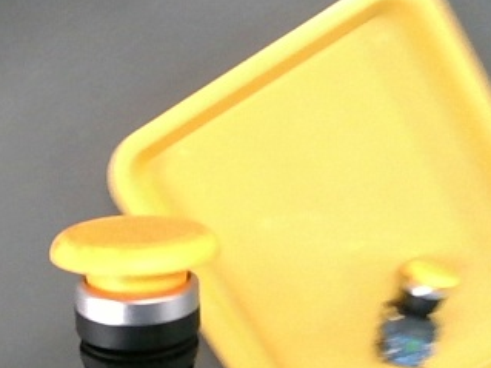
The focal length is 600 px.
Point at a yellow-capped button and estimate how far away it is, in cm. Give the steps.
Location: (126, 256)
Endpoints: (50, 257), (213, 257)
Size in pixels = 213 - 50 = 163 px
Real size ≈ 3.7 cm
Distance from the camera = focal length · real size / size in pixels = 600 · 3.7 / 163 = 13.6 cm
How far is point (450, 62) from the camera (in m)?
0.413
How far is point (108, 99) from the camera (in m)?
0.464
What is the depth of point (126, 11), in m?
0.449
